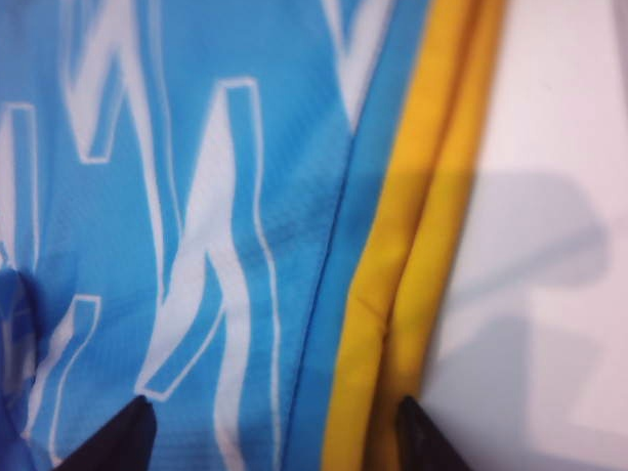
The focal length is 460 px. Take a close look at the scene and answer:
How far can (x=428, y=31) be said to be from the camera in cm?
11.5

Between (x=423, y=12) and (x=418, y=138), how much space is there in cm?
3.2

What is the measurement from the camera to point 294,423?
12.2cm

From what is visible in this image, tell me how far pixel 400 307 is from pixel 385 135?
4.4 cm

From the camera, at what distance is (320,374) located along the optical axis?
0.119 metres

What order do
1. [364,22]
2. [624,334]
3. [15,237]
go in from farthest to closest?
[15,237]
[364,22]
[624,334]

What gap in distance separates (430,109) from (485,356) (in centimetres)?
5.9

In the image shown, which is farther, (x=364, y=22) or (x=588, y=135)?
(x=364, y=22)

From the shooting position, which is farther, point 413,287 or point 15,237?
point 15,237

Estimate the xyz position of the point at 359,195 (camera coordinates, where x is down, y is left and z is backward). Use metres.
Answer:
(-0.011, -0.012, -0.122)

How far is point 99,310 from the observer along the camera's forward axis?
175 mm

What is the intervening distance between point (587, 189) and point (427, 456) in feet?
0.204

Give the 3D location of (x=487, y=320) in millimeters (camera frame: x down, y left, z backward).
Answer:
(19, -38, -103)

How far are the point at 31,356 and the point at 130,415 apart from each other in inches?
5.08

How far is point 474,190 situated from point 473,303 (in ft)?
0.085

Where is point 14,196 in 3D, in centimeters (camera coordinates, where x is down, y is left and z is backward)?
(-1.7, 13.1, -20.8)

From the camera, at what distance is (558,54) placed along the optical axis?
0.102 meters

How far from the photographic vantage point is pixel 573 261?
96 mm

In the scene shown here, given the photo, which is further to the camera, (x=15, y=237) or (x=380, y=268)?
(x=15, y=237)

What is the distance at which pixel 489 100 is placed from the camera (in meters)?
0.108

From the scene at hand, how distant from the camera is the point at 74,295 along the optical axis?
7.19 inches

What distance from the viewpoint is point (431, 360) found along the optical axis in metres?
0.109

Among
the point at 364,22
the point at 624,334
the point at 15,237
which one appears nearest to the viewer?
the point at 624,334
